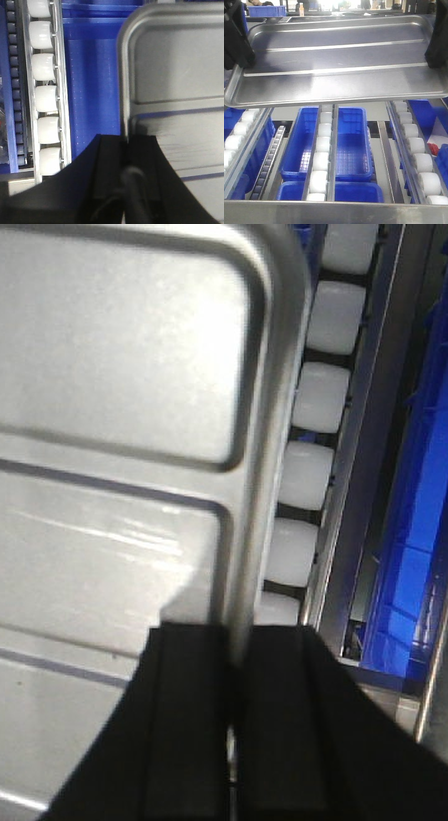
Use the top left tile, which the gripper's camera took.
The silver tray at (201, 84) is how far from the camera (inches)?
4.7 in
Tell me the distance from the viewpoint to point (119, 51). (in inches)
4.2 in
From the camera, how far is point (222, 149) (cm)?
13.4 cm
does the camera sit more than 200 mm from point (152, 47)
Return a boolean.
false
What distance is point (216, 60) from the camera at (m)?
0.117 m
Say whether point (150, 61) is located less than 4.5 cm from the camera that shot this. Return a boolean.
false
